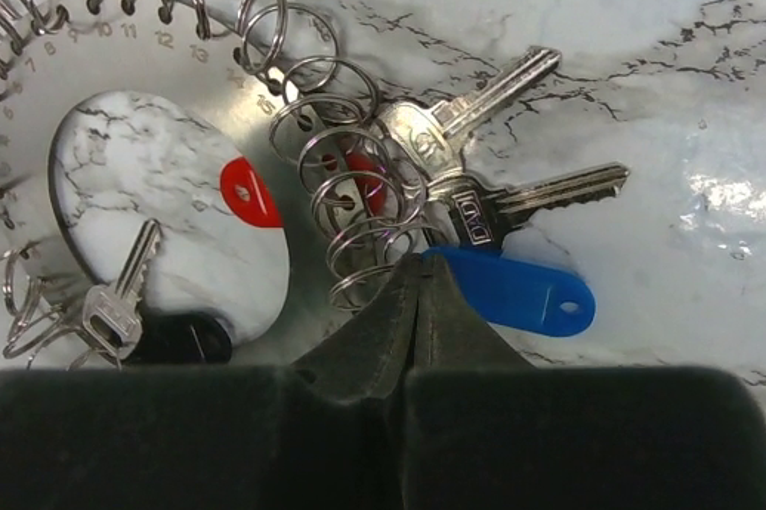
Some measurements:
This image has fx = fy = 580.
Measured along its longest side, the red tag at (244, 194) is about 21 mm.
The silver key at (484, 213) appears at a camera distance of 148 mm.
